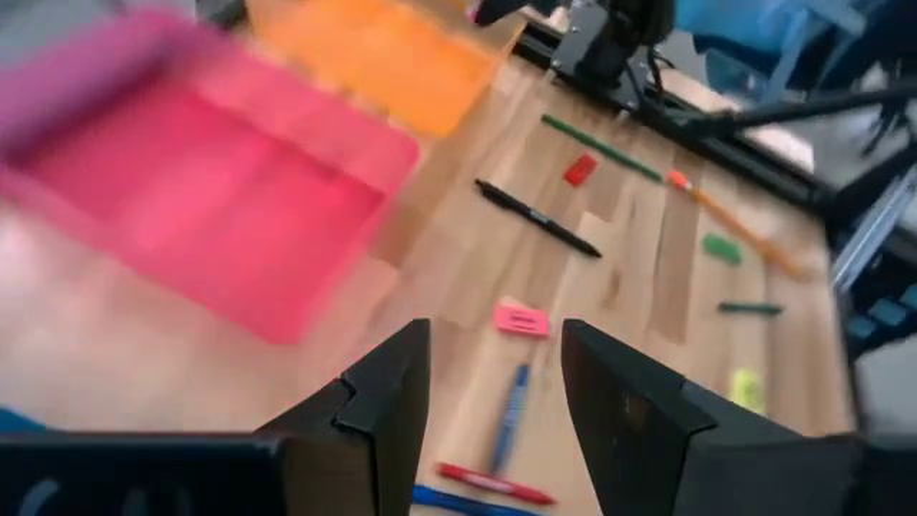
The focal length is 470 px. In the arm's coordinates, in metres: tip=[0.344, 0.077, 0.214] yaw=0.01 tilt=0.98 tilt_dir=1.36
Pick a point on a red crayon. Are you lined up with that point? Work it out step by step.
Red crayon: pixel (453, 472)
Spot straight below the gripper: (366, 489)
Offset right in the picture ≈ 0.056 m
Offset up in the picture ≈ 0.012 m
Picture right, in the arm's axes = (cos(yaw), sin(yaw)) = (cos(0.01), sin(0.01)) = (1.000, 0.010)
Picture up, in the arm's axes = (-sin(yaw), cos(yaw)) = (-0.010, 1.000)
Move = offset right * picture right + offset up * picture up = 0.056 * (1.000, 0.010) + 0.012 * (-0.010, 1.000) = (0.056, 0.013) m
Goal = tip + move = (0.344, 0.077) + (0.056, 0.013) = (0.400, 0.090) m
Distance to move = sqrt(0.056^2 + 0.013^2) = 0.057 m
Lined up (within 0.02 m)? 0.057 >= 0.02, so no
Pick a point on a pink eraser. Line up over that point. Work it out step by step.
Pink eraser: pixel (517, 320)
Spot straight below the gripper: (366, 489)
Offset right in the picture ≈ 0.111 m
Offset up in the picture ≈ 0.134 m
Picture right, in the arm's axes = (cos(yaw), sin(yaw)) = (cos(0.01), sin(0.01)) = (1.000, 0.010)
Picture up, in the arm's axes = (-sin(yaw), cos(yaw)) = (-0.010, 1.000)
Move = offset right * picture right + offset up * picture up = 0.111 * (1.000, 0.010) + 0.134 * (-0.010, 1.000) = (0.110, 0.135) m
Goal = tip + move = (0.344, 0.077) + (0.110, 0.135) = (0.454, 0.212) m
Distance to move = sqrt(0.110^2 + 0.135^2) = 0.174 m
Lined up before moving (within 0.02 m)? 0.174 >= 0.02, so no
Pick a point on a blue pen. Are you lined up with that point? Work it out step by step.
Blue pen: pixel (517, 393)
Spot straight below the gripper: (366, 489)
Offset right in the picture ≈ 0.108 m
Offset up in the picture ≈ 0.072 m
Picture right, in the arm's axes = (cos(yaw), sin(yaw)) = (cos(0.01), sin(0.01)) = (1.000, 0.010)
Picture up, in the arm's axes = (-sin(yaw), cos(yaw)) = (-0.010, 1.000)
Move = offset right * picture right + offset up * picture up = 0.108 * (1.000, 0.010) + 0.072 * (-0.010, 1.000) = (0.107, 0.073) m
Goal = tip + move = (0.344, 0.077) + (0.107, 0.073) = (0.451, 0.150) m
Distance to move = sqrt(0.107^2 + 0.073^2) = 0.130 m
Lined up (within 0.02 m)? 0.130 >= 0.02, so no
